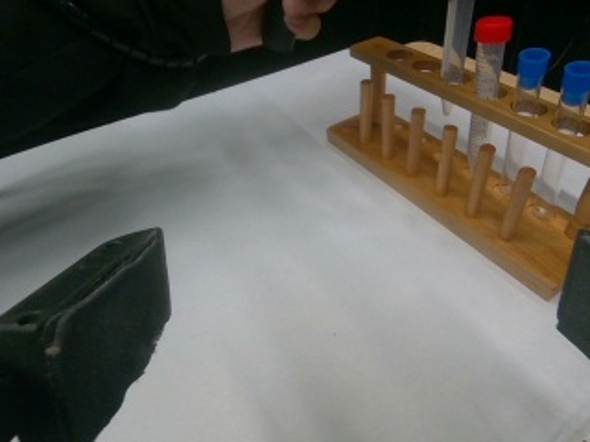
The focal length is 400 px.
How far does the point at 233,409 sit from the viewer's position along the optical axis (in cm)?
21.7

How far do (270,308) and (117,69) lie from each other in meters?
0.19

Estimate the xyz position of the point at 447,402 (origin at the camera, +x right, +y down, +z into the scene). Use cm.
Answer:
(8.1, 9.6, 20.5)

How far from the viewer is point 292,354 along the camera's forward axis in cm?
23.7

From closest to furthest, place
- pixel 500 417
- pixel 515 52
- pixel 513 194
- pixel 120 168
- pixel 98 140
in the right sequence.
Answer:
1. pixel 500 417
2. pixel 513 194
3. pixel 120 168
4. pixel 98 140
5. pixel 515 52

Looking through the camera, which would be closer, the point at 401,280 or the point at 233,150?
the point at 401,280

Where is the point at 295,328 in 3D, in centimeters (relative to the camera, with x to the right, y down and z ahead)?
(0.1, 6.7, 24.9)

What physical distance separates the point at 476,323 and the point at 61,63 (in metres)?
0.30

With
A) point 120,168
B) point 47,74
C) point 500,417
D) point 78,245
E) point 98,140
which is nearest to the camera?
point 500,417

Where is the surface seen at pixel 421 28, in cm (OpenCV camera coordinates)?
(46.5, -70.7, 143.5)

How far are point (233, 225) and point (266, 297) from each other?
78mm

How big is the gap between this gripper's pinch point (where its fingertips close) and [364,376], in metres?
0.14

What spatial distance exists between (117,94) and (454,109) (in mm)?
321

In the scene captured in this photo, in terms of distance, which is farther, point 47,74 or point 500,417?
point 47,74

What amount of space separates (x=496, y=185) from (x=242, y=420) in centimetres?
24.6

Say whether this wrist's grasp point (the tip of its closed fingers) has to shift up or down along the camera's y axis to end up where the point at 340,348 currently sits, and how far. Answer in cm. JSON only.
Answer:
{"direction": "down", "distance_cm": 6.7}

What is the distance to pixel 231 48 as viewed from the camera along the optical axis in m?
0.29

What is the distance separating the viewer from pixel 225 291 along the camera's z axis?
276 mm

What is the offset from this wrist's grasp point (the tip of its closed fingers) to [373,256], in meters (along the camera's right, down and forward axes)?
(0.040, 0.017, 0.172)

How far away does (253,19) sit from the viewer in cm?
28.3

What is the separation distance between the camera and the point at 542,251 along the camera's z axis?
0.821 feet

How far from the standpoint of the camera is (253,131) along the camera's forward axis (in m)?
0.42

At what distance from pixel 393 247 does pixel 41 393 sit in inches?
9.99

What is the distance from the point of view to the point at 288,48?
11.77 inches

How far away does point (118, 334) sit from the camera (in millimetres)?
71

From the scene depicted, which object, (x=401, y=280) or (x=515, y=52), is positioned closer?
(x=401, y=280)

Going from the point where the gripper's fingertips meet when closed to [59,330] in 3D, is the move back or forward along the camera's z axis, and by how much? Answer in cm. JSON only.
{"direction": "back", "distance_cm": 5.3}
